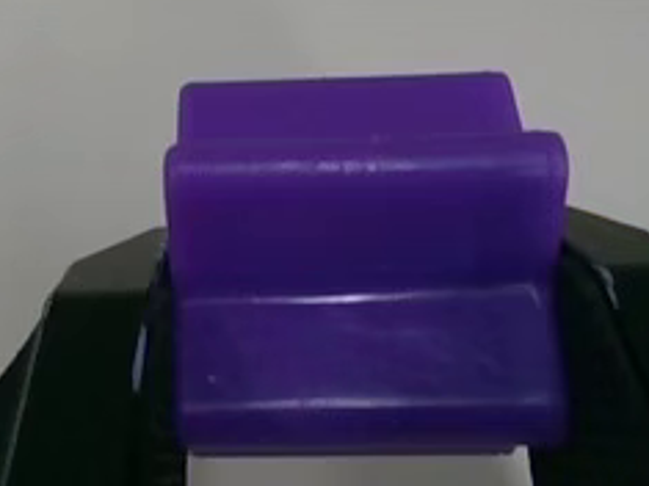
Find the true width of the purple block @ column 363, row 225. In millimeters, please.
approximately 29 millimeters

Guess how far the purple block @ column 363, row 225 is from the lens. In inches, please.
approximately 3.2 inches

